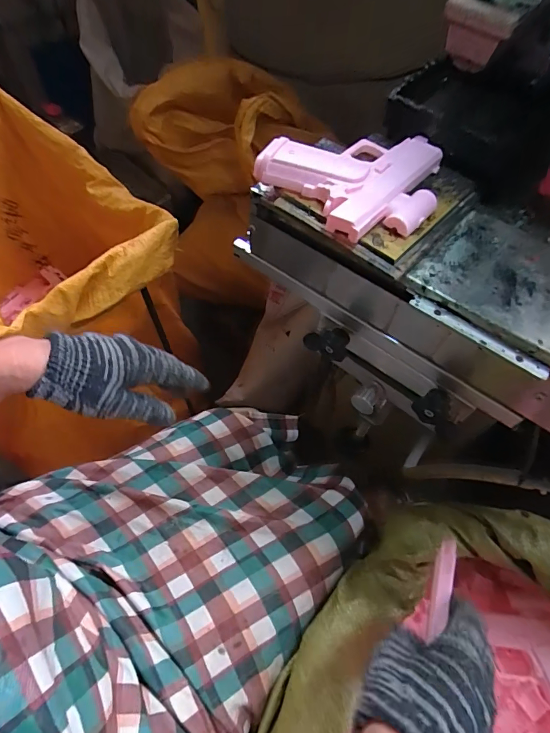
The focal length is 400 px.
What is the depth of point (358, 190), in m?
0.300
